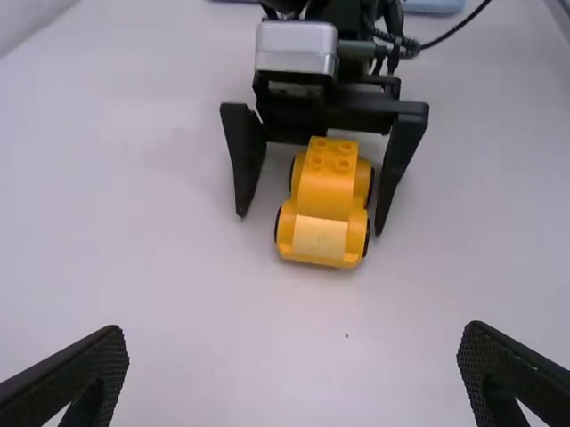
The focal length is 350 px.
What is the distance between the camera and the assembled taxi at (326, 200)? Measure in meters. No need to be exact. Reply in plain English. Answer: The assembled taxi at (326, 200) sits 0.21 m from the camera.
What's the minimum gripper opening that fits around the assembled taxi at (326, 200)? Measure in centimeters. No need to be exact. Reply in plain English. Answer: The assembled taxi at (326, 200) has a width of 5 cm.
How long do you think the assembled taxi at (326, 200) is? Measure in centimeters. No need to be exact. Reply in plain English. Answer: The true length of the assembled taxi at (326, 200), not its pixel size, is 8 cm.
